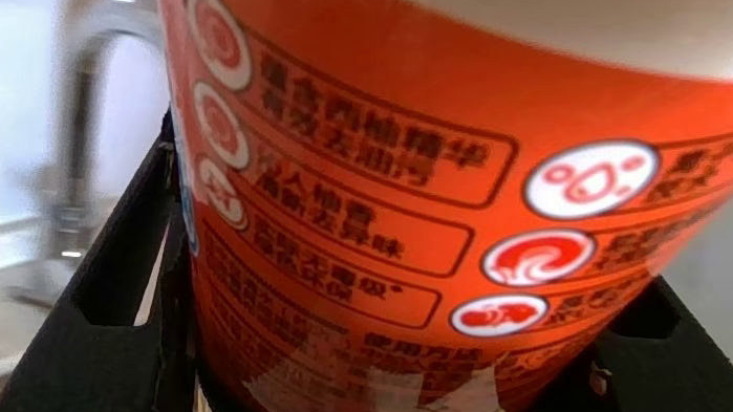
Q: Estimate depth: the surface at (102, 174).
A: Relative to the camera, the surface at (102, 174) sits at a depth of 55.0 centimeters.
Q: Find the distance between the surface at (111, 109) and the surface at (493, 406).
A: distance from the surface at (111, 109) to the surface at (493, 406) is roughly 48.8 centimeters
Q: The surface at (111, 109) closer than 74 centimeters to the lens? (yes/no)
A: yes
